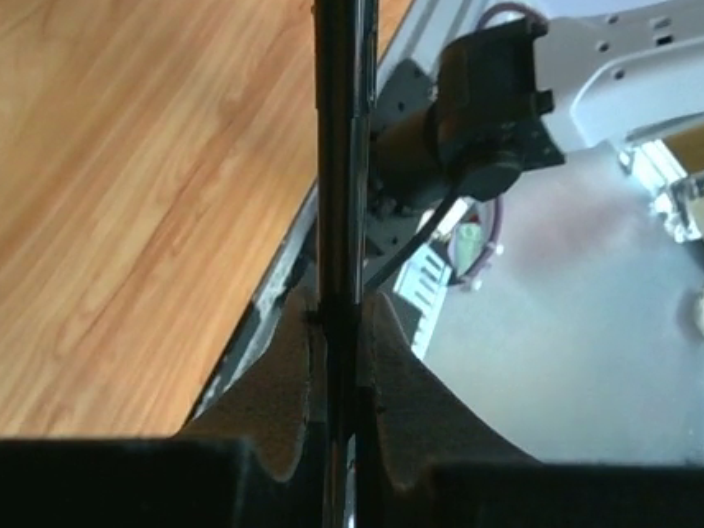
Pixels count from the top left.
In this picture, how far from the camera is pixel [45, 423]? A rough figure will do. Spell it out.
Answer: Three hundred thirty-two millimetres
depth of pixel [584, 449]
A rough figure will do. Spell it out.
Answer: Five hundred ninety-one millimetres
What's the distance between pixel [224, 45] and pixel [537, 196]? A rough figure will do. Spell it out.
Answer: Three hundred seventeen millimetres
How much farther from the viewer is pixel [690, 415] than pixel [224, 45]? A rough figure will do. Spell it out.
Answer: Two hundred seventy-three millimetres
At what distance from the camera does pixel [601, 181] appear? A rough figure will do. Spell it out.
Answer: Seven hundred thirteen millimetres
How far is pixel [584, 449] located from pixel [601, 181]? A rough figure will do. Spell it out.
Answer: Two hundred seventy-one millimetres
What distance is pixel [537, 196] from the camera at? A rough figure will do. Spell it out.
Answer: Six hundred twenty-nine millimetres
Depth to pixel [278, 50], please. A rough figure will do. Spell it out.
Answer: Four hundred seventy-five millimetres
